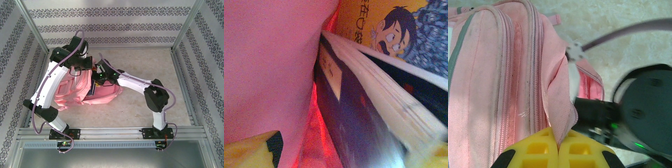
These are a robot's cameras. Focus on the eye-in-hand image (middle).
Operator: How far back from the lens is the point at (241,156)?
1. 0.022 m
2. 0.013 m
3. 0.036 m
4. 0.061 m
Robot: 4
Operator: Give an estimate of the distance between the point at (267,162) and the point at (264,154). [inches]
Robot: 0.3 in
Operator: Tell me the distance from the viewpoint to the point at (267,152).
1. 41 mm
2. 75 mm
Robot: 2
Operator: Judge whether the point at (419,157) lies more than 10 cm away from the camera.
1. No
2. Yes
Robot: 1
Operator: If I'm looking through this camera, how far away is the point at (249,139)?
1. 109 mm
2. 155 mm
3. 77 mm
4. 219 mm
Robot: 3
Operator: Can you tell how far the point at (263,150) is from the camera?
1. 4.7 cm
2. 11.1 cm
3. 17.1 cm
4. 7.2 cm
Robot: 4
